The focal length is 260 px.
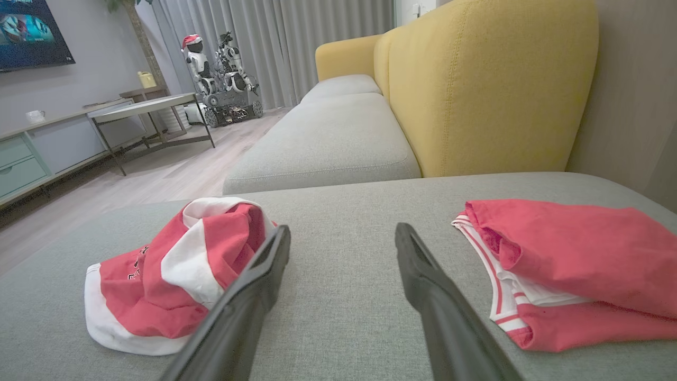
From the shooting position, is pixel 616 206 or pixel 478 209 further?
pixel 616 206

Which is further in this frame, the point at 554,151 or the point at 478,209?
the point at 554,151

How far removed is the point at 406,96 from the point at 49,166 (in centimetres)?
246.1

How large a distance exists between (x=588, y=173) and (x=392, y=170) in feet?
1.39

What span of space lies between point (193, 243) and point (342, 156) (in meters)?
0.53

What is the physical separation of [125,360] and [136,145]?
121.13 inches

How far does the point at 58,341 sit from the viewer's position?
10.74 inches

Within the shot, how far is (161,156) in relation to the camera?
7.695ft

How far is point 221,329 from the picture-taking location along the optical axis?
63 millimetres

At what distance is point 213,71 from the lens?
3.31m

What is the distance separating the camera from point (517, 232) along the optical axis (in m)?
0.25

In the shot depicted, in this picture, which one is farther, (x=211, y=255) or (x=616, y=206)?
(x=616, y=206)

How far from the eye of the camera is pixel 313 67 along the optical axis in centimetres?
347.4

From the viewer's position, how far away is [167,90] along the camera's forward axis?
9.584 feet

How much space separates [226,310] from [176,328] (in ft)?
0.69

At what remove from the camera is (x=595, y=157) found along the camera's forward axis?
52.2cm

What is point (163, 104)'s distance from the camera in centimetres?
194.2

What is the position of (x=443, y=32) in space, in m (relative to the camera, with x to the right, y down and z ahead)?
(0.216, -0.373, 0.529)

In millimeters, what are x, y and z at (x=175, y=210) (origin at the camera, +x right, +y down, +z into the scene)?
(-325, -2, 514)

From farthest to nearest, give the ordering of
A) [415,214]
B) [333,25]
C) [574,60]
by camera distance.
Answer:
[333,25] > [574,60] > [415,214]

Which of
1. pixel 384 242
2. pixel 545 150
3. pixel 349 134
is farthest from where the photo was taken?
pixel 349 134

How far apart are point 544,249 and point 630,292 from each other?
0.216 feet

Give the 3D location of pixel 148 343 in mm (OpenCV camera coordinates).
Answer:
(-190, 130, 252)
